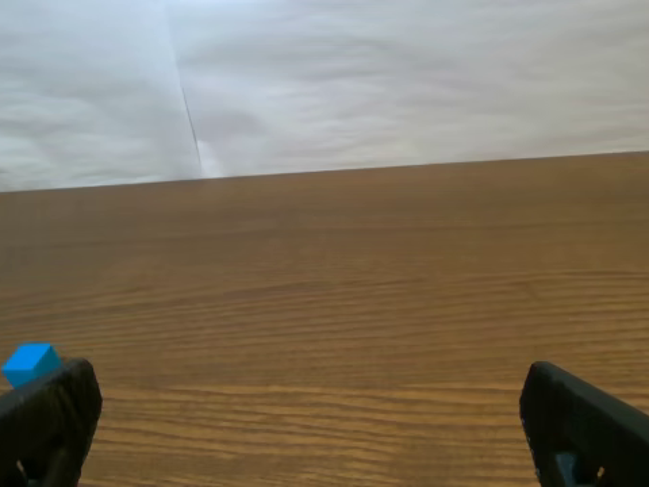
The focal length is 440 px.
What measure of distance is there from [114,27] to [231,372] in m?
0.47

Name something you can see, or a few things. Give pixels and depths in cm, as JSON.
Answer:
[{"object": "blue cube", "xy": [30, 364], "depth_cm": 32.1}, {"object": "pale wall", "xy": [419, 81], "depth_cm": 57.0}]

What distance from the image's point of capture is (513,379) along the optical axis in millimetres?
307

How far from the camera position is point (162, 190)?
639mm

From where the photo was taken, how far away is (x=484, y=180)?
573 mm

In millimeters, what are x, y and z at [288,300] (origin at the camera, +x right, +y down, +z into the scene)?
(-33, 52, 401)

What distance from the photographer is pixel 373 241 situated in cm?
47.4

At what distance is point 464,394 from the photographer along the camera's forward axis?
0.985 feet

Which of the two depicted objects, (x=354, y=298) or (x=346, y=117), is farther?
(x=346, y=117)

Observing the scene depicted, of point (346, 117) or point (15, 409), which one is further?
point (346, 117)

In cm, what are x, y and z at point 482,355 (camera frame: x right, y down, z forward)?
(11.5, 8.2, 32.8)

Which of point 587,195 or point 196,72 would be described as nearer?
point 587,195

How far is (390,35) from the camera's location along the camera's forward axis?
543 millimetres

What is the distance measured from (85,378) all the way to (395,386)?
0.25 metres

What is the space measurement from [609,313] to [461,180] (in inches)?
10.50

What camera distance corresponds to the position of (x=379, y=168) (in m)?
0.64

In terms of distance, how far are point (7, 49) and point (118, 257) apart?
0.34 metres

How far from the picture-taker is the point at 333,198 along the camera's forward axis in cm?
56.9
